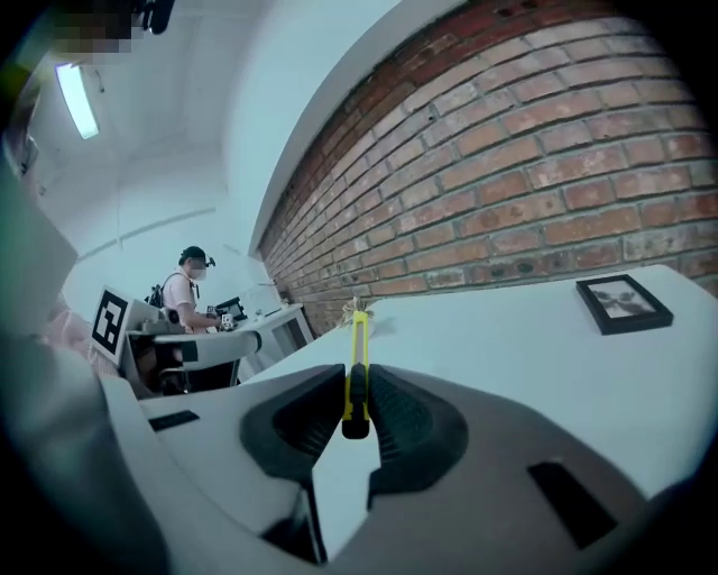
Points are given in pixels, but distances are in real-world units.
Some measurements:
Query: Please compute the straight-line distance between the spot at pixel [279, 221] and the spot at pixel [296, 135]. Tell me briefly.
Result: Close to 70 centimetres.
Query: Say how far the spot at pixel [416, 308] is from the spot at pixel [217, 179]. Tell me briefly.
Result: Just about 269 centimetres.
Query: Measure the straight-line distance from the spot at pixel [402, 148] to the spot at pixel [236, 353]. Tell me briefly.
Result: About 54 centimetres.
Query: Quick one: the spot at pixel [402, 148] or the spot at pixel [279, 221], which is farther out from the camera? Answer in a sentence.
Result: The spot at pixel [279, 221] is the farther one.
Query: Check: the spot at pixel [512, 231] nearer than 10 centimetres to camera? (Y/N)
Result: N
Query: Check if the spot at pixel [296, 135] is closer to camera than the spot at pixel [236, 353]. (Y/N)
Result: N
